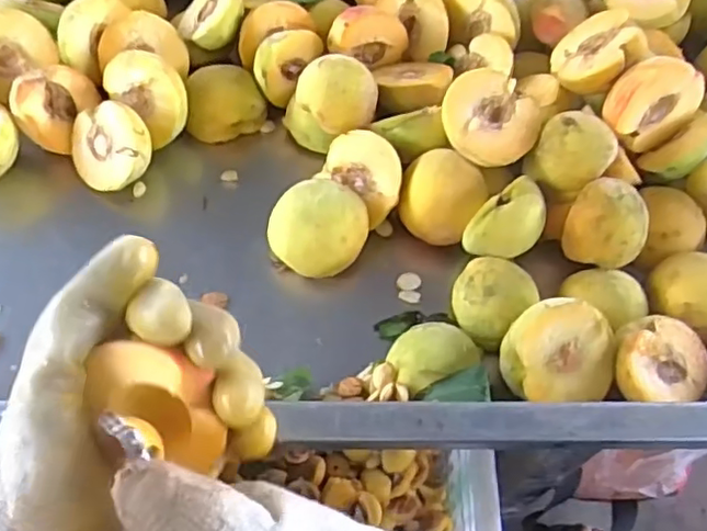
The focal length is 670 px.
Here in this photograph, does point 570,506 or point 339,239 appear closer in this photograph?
point 339,239

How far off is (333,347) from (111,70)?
0.840ft

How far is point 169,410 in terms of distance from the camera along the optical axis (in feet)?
0.875

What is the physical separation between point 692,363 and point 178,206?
349mm

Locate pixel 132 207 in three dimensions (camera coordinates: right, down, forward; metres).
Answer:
(-0.156, -0.041, 0.477)

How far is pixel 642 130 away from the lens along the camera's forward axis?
1.519 feet

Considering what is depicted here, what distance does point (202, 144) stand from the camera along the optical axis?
1.674 ft

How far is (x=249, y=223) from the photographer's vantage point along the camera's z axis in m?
0.475

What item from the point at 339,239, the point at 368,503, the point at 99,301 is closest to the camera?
the point at 99,301

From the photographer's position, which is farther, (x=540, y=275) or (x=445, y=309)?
(x=540, y=275)

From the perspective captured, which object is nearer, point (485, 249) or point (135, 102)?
point (485, 249)

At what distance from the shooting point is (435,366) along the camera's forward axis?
0.384m

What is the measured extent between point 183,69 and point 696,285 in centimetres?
39.2

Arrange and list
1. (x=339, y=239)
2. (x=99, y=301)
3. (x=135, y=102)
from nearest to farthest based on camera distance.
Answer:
(x=99, y=301)
(x=339, y=239)
(x=135, y=102)

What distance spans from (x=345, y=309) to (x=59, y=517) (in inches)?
8.64

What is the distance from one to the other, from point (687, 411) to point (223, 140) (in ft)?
1.189

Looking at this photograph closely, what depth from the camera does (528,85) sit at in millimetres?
507

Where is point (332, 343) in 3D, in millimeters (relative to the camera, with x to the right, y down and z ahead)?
(-13, 49, 419)

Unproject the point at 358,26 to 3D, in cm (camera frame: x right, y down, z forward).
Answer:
(0.4, -17.7, 49.7)

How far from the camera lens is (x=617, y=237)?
411mm

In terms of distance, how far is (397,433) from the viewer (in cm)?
33.9

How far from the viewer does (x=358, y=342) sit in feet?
1.376

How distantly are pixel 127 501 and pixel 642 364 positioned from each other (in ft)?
0.928
